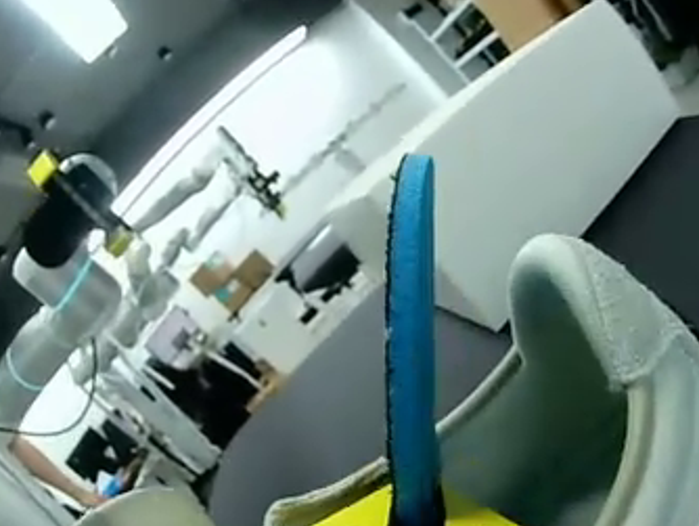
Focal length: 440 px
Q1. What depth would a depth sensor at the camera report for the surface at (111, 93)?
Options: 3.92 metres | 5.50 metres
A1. 3.92 metres

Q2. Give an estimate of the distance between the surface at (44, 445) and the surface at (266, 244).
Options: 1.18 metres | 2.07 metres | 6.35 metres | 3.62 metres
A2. 3.62 metres

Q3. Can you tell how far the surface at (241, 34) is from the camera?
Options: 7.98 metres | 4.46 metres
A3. 4.46 metres

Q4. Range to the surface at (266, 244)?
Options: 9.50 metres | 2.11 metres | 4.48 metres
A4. 4.48 metres

